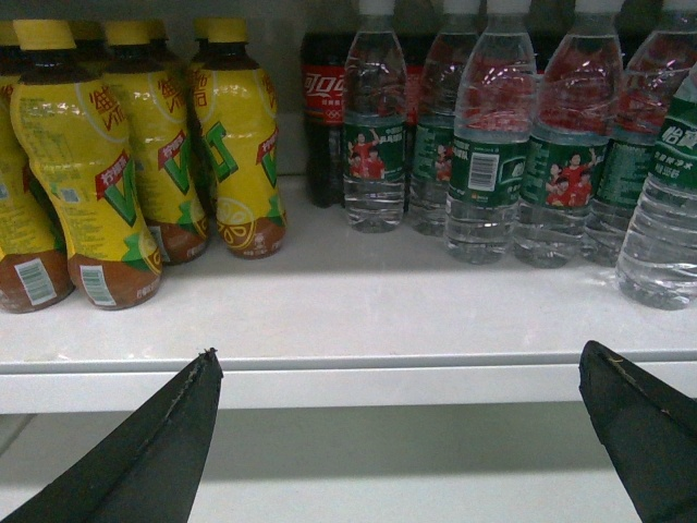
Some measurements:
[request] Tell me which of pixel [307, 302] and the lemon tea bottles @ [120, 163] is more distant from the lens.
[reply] pixel [307, 302]
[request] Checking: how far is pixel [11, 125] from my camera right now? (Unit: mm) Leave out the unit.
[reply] 291
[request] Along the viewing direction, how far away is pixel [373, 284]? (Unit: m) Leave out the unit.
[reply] 0.381
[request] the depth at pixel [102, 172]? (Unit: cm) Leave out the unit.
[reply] 29.1
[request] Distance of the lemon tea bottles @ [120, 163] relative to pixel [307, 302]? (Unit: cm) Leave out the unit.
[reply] 16.9
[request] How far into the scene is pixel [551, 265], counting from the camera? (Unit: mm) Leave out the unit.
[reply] 400
